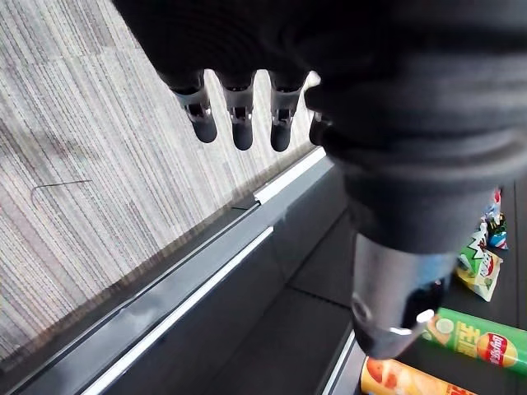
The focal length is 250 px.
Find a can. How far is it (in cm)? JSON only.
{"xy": [487, 341], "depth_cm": 34.1}
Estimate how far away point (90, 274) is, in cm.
52.6
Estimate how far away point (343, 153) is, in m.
0.068
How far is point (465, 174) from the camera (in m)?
0.057
